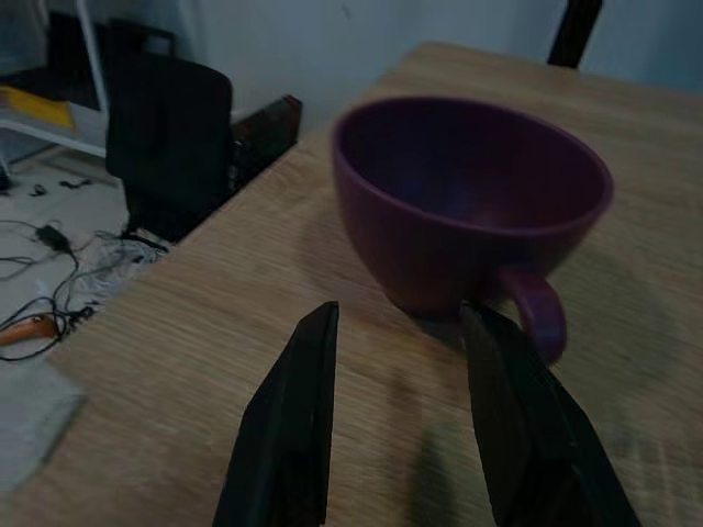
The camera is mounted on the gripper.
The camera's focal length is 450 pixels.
the point at column 393, row 444 to the purple cup at pixel column 466, row 199 dist (inches) = 4.3
measured depth of the purple cup at pixel column 466, row 199 (inches) = 7.7
the point at column 564, row 329 depth (inches) = 4.2
the point at column 393, row 444 depth (from camera) (inches) = 5.4
the point at column 537, row 384 distance to camera (inches) = 2.9
more distant: the point at column 352, row 288 or the point at column 325, row 459 = point at column 352, row 288
distance from camera to the point at column 210, row 324 (inches) = 6.5
